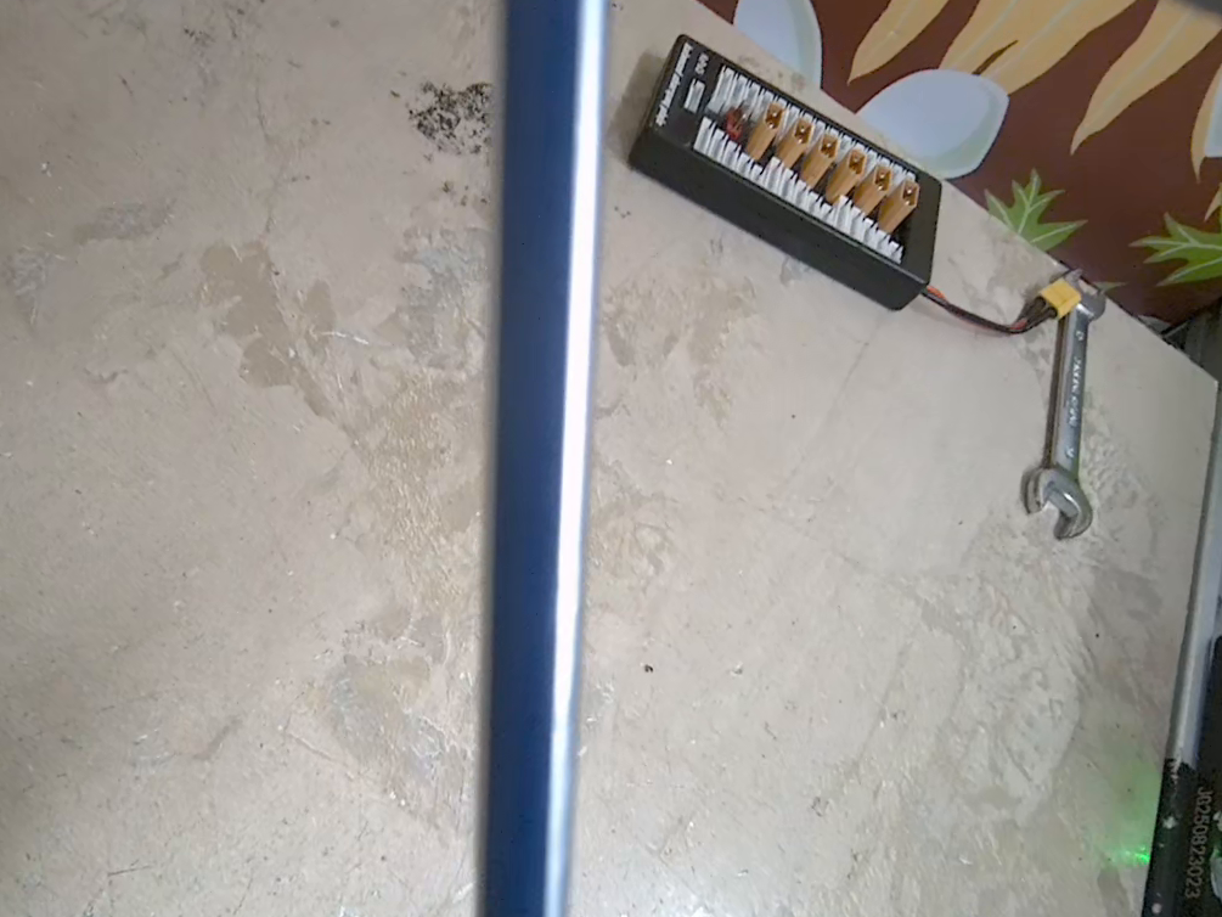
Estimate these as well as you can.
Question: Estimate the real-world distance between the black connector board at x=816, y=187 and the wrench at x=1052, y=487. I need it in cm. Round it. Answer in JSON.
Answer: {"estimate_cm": 16}

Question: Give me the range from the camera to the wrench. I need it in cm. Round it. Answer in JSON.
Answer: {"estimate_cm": 36}

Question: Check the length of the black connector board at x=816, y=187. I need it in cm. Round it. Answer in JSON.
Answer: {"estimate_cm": 14}

